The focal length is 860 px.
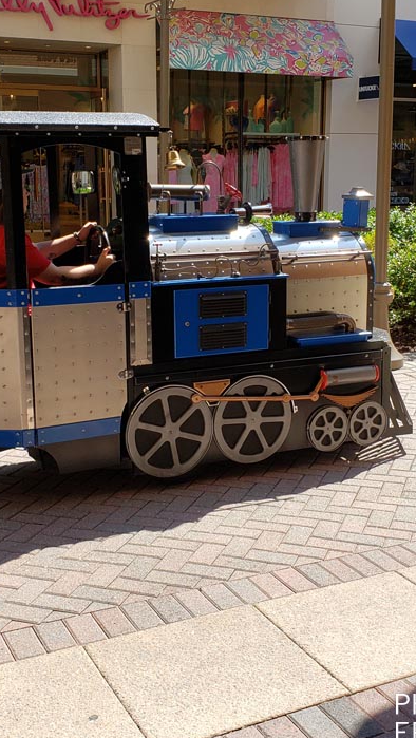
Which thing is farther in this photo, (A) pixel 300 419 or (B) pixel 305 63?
(B) pixel 305 63

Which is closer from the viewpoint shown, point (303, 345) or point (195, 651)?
point (195, 651)

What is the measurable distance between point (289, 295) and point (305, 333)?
0.93ft

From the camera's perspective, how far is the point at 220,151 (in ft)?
52.8

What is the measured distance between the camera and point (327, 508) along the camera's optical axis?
17.2 ft

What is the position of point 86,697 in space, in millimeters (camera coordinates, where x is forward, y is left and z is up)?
(3449, 472, -1272)

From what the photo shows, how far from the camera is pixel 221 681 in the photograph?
3.54 meters

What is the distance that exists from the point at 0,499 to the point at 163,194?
2206 millimetres

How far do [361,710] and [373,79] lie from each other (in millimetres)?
14835

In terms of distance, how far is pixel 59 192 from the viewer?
19.2 feet

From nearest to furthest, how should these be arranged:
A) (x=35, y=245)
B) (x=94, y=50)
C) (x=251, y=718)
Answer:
1. (x=251, y=718)
2. (x=35, y=245)
3. (x=94, y=50)

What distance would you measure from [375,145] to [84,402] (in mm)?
13717

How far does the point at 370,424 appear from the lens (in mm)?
6103

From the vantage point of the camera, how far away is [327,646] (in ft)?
12.3

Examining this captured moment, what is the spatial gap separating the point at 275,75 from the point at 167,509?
42.2 ft

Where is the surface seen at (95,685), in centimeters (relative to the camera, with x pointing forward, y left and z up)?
(352, 44, -125)

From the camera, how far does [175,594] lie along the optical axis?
422cm

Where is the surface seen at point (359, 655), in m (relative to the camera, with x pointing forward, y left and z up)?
(3.70, -0.64, -1.20)

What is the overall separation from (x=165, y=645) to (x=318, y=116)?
569 inches

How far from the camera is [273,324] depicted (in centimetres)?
564

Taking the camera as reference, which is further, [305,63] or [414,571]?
[305,63]

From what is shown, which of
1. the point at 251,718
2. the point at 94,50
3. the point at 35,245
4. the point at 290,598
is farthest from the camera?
the point at 94,50

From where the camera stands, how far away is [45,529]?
16.2 ft
